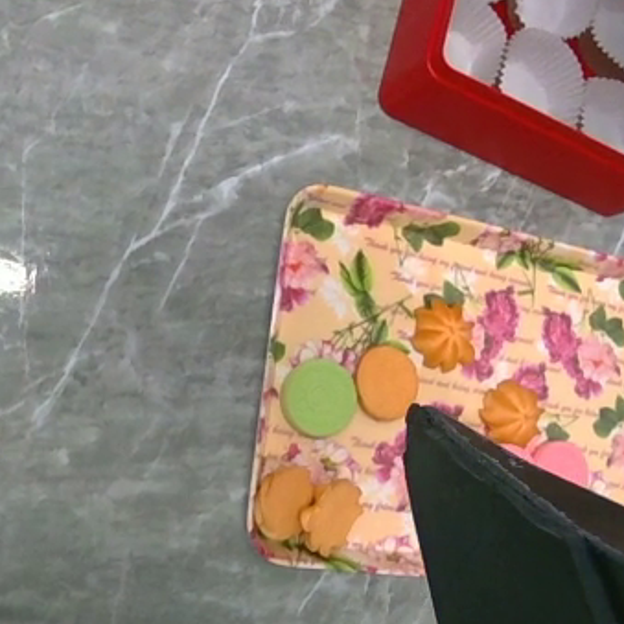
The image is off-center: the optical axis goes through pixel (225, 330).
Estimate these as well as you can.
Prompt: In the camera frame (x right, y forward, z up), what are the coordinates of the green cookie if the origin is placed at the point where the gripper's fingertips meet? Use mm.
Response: (60, 256, -24)

